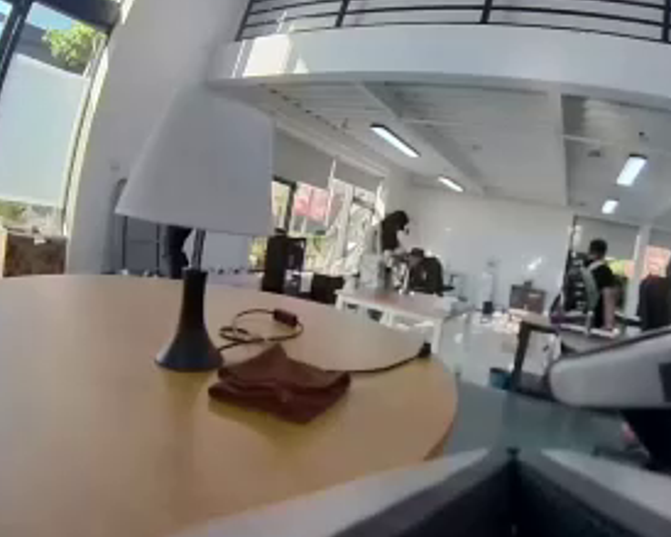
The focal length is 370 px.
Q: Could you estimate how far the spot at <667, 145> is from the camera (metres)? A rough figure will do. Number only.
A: 2.5
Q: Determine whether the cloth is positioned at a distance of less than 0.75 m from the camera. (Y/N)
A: Y.
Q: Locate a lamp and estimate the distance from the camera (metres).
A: <199, 175>, 0.4 m
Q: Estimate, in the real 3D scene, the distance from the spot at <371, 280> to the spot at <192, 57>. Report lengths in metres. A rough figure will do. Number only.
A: 3.0
